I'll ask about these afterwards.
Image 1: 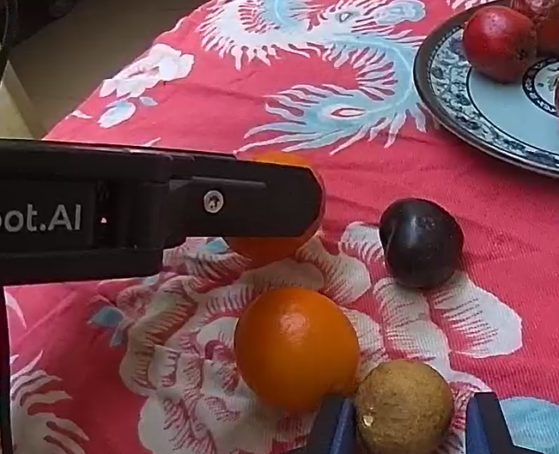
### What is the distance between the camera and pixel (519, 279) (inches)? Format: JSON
{"value_in": 5.6}

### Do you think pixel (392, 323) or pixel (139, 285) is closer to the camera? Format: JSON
{"value": "pixel (392, 323)"}

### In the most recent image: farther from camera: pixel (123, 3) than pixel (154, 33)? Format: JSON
{"value": true}

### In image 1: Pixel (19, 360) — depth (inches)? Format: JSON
{"value_in": 7.3}

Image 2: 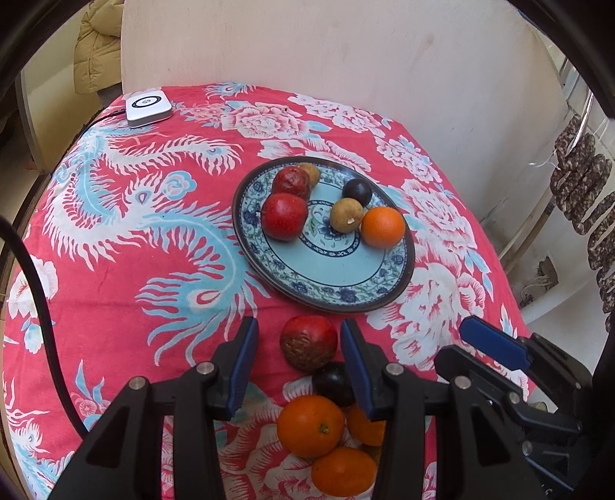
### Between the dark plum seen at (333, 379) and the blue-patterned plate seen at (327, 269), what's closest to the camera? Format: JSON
{"value": "dark plum"}

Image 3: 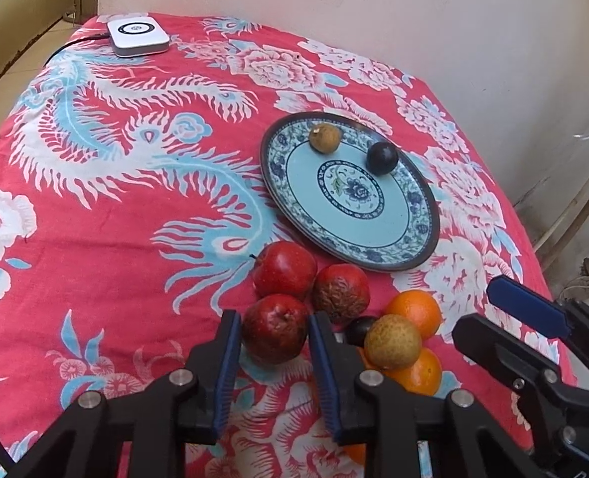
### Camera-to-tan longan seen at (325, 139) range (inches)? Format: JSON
{"value_in": 8.6}

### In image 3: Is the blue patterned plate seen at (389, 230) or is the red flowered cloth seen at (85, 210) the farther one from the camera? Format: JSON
{"value": "blue patterned plate"}

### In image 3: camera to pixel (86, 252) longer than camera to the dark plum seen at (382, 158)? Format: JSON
{"value": false}

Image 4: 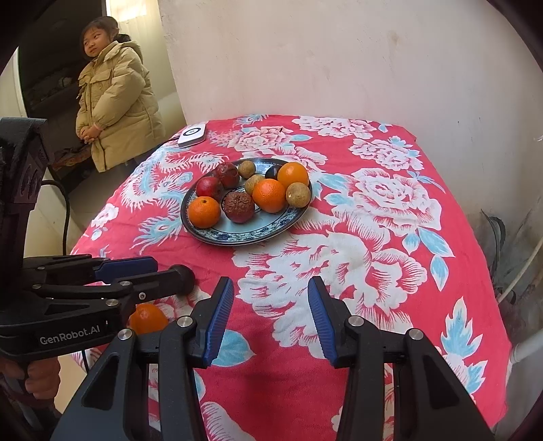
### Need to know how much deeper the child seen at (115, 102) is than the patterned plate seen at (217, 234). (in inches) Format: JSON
{"value_in": 11.2}

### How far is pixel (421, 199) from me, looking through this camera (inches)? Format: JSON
{"value_in": 8.3}

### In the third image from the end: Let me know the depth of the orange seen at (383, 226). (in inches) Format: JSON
{"value_in": 6.3}

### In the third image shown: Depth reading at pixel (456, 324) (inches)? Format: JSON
{"value_in": 4.4}

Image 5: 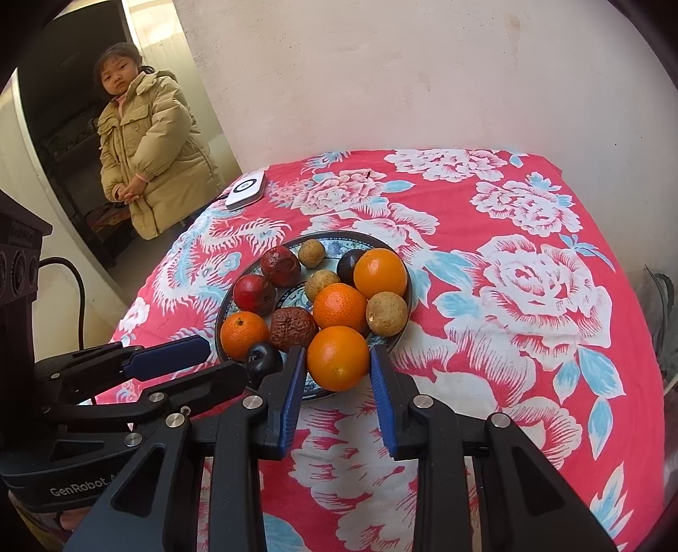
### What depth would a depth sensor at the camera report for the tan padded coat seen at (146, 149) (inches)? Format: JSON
{"value_in": 20.3}

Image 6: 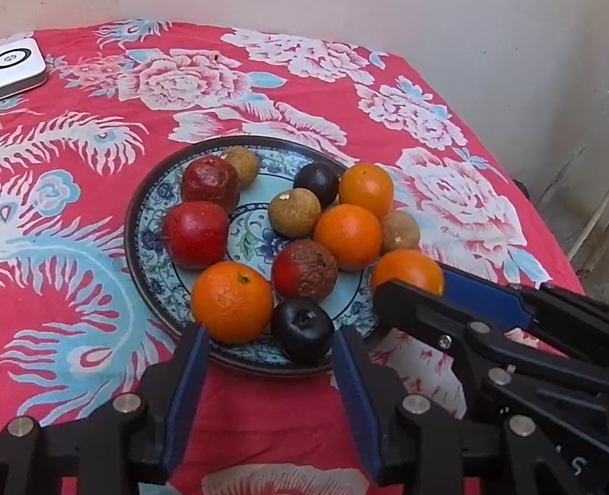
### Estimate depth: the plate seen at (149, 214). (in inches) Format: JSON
{"value_in": 6.8}

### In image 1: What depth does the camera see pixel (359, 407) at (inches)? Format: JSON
{"value_in": 4.6}

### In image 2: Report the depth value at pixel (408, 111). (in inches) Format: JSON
{"value_in": 15.2}

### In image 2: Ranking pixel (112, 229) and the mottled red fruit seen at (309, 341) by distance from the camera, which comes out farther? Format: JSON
{"value": "pixel (112, 229)"}

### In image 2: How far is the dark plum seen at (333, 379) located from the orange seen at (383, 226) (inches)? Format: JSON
{"value_in": 4.3}

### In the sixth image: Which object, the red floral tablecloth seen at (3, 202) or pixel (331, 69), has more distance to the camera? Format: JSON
{"value": "pixel (331, 69)"}

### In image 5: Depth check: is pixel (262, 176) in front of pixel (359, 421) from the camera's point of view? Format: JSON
{"value": false}

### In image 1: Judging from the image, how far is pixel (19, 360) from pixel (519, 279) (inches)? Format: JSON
{"value_in": 7.2}

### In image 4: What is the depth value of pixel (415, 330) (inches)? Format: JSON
{"value_in": 2.5}

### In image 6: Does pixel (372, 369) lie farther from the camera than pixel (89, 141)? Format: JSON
{"value": false}

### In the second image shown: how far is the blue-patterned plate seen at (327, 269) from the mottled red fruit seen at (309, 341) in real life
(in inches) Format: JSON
{"value_in": 2.5}

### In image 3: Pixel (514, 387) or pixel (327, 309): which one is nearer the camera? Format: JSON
{"value": "pixel (514, 387)"}

